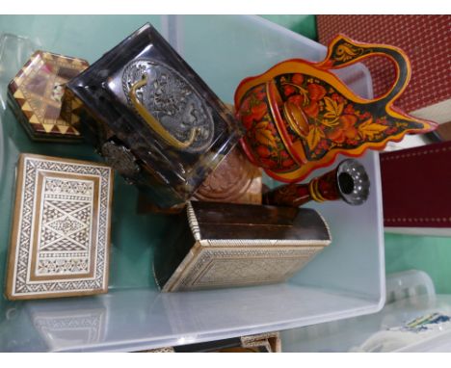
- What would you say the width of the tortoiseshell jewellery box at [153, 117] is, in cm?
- Somewhere near 16 cm.
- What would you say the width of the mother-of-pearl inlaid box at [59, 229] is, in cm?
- Somewhere near 10 cm.
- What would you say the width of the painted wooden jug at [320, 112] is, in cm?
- Somewhere near 13 cm.
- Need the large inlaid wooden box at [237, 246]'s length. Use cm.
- I make the large inlaid wooden box at [237, 246] about 21 cm.
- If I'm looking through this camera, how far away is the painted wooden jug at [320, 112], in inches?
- About 25 in from the camera.
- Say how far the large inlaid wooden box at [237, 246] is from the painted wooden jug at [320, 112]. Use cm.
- About 20 cm, straight-line.
